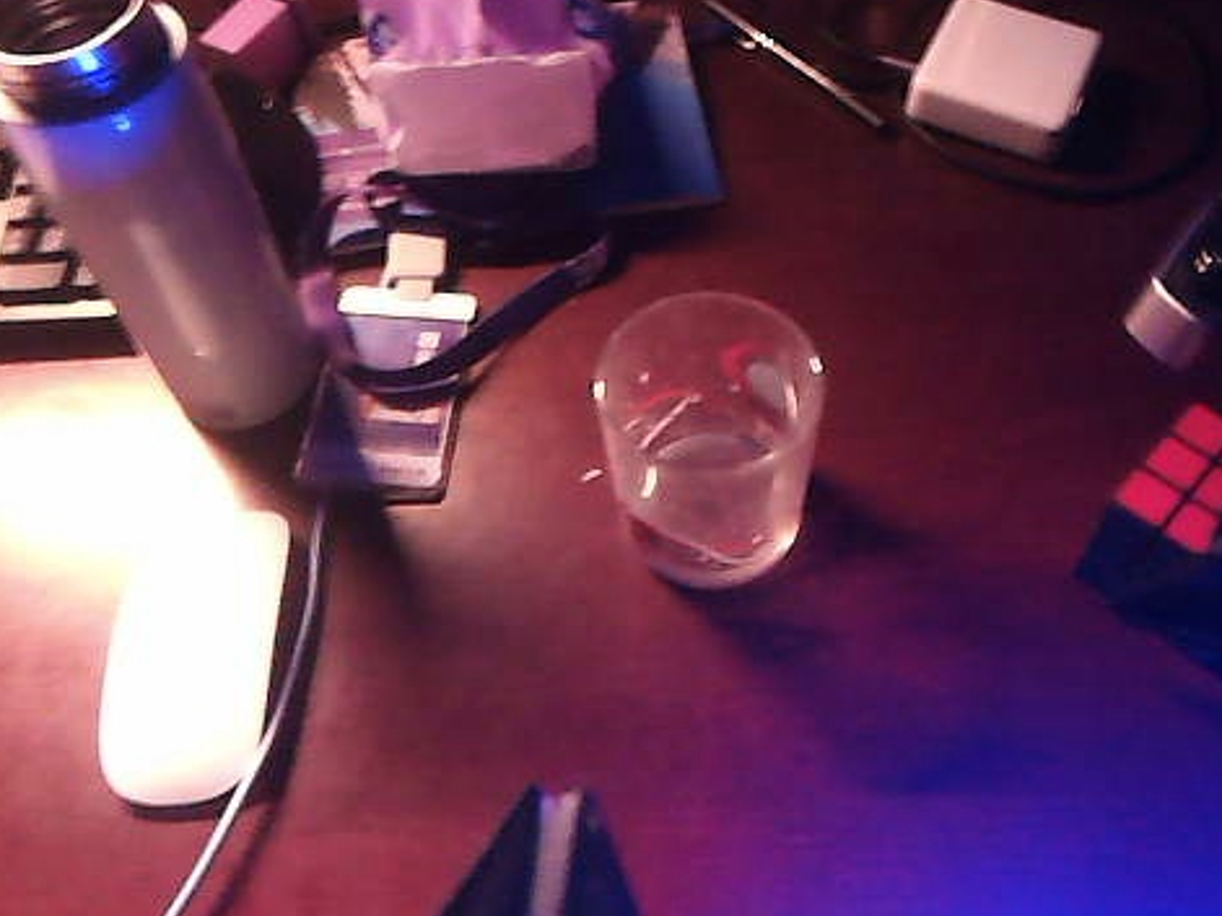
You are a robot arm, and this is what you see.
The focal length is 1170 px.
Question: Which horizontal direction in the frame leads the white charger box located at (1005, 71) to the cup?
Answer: left

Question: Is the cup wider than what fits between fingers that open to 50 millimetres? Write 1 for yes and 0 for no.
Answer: 1

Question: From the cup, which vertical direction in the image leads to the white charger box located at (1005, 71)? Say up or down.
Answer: up

